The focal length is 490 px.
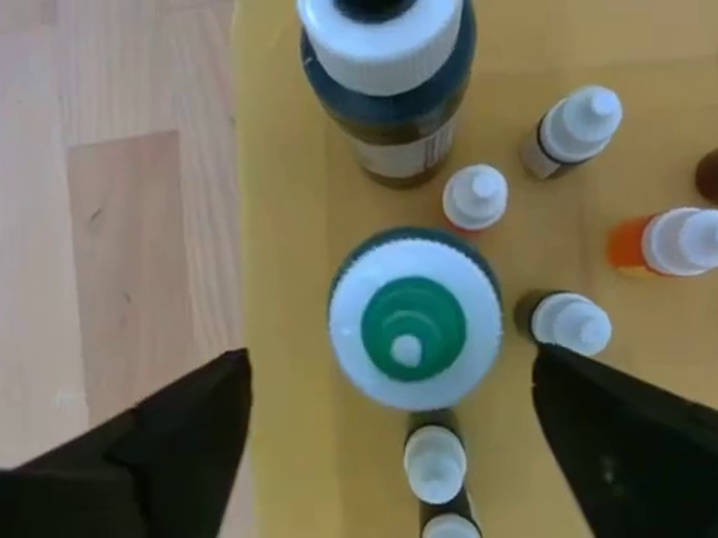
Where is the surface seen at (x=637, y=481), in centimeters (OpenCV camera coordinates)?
(4.2, 3.2, 7.3)

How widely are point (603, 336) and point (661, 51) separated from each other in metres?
0.103

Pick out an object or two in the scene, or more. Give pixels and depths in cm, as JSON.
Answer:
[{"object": "larger dark bottle", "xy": [383, 67], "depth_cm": 8.3}]

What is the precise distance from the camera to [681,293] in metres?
0.159

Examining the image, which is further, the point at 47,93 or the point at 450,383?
the point at 47,93

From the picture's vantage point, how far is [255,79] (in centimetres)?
17.9

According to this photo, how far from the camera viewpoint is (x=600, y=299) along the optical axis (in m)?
0.162

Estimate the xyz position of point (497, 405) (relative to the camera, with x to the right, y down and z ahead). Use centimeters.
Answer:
(4.7, 4.7, 16.6)

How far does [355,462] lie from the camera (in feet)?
0.565

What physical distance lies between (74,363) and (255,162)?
109 mm

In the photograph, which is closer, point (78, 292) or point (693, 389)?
point (693, 389)

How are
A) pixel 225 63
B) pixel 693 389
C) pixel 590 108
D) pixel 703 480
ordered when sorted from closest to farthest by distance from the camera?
pixel 703 480 < pixel 590 108 < pixel 693 389 < pixel 225 63

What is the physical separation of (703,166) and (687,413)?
118mm

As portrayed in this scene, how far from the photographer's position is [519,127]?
166 millimetres

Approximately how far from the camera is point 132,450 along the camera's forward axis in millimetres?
61

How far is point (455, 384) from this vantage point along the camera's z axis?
74 millimetres

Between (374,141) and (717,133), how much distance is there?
12.3cm

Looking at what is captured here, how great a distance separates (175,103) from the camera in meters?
0.183
